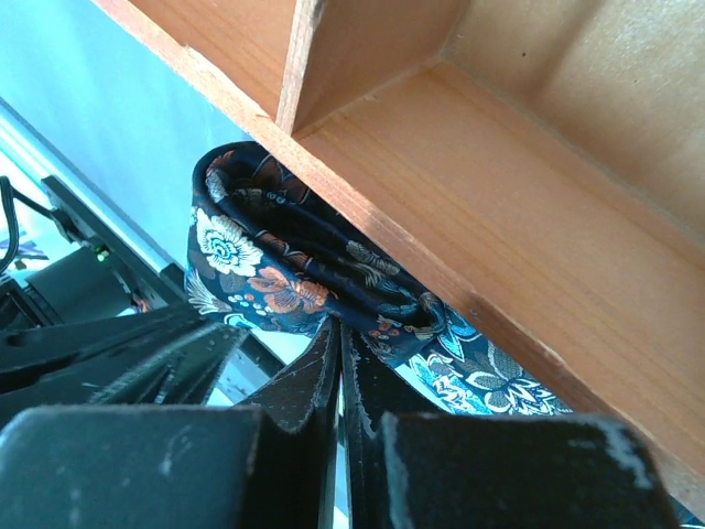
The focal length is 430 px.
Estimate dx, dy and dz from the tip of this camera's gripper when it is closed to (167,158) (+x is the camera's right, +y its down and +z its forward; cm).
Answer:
(-8.6, -7.4, 6.0)

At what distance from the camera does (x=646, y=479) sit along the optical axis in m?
0.031

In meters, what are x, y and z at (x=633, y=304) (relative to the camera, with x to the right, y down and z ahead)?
(0.044, 0.006, 0.066)

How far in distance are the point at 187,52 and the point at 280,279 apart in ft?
0.202

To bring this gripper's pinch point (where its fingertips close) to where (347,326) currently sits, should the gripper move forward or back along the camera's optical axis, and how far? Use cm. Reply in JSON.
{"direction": "back", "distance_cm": 2.2}

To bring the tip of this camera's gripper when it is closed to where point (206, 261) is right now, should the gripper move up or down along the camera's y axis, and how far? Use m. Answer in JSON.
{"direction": "up", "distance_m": 0.022}

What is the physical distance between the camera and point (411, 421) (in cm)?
3.3

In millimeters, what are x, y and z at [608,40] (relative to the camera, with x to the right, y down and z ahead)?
(43, -38, 71)

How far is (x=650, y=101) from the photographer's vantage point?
0.072 metres

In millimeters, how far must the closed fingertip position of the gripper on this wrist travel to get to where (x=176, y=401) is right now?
71

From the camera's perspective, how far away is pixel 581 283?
66 millimetres

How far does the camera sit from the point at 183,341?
0.153 meters

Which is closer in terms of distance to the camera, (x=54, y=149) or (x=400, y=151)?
(x=400, y=151)

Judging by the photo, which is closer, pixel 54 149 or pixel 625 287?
pixel 625 287

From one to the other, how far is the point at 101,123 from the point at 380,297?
208 millimetres

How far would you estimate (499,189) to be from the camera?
0.072 metres

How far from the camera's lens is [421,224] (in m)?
0.063

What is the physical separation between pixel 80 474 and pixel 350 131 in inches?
2.25

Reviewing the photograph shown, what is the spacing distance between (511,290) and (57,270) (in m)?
0.358

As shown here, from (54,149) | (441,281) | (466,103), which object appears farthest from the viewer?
(54,149)

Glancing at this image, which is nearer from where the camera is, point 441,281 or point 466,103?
point 441,281

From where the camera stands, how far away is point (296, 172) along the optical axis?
2.72 inches

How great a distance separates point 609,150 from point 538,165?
0.015m

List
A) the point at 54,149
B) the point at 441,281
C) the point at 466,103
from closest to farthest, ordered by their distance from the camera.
the point at 441,281 → the point at 466,103 → the point at 54,149

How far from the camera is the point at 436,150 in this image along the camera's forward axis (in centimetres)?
7.3

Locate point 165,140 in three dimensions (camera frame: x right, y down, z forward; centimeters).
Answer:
(-8.7, -6.0, 20.1)

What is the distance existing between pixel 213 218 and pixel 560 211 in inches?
3.36
